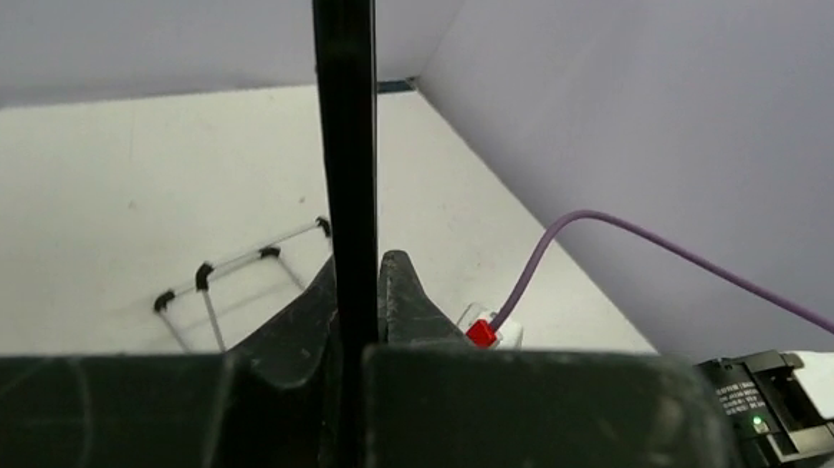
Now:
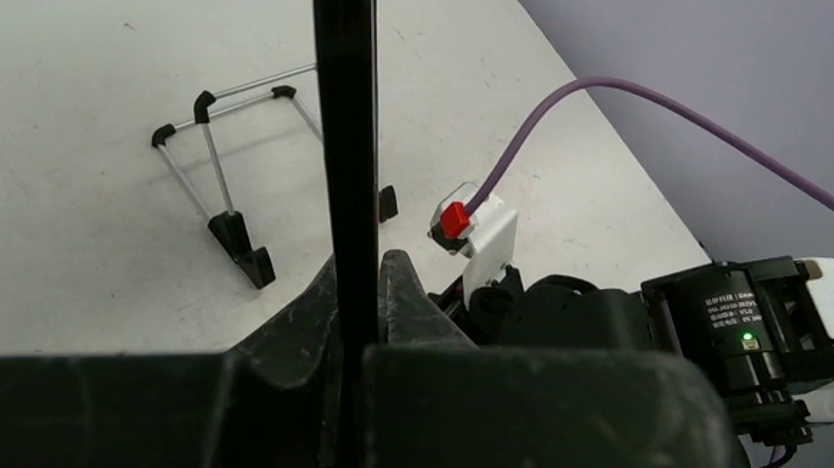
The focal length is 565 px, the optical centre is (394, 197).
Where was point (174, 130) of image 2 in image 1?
[174, 295]
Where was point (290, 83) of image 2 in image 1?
[276, 245]
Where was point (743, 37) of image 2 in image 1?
[666, 171]
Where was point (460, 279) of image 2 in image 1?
hidden
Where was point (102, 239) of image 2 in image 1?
hidden
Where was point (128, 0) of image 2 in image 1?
[132, 183]
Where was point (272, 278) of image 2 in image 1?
hidden
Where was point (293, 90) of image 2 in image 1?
[278, 250]
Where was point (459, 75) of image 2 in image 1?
[425, 222]
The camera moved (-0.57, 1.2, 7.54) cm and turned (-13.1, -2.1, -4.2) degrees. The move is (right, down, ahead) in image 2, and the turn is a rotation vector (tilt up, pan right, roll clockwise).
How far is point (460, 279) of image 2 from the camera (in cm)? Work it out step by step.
In image 1: hidden, so can't triangulate
Depth by eye ≈ 39.9 cm
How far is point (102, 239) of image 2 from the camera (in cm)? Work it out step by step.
In image 1: hidden, so can't triangulate
Depth by eye ≈ 43.1 cm
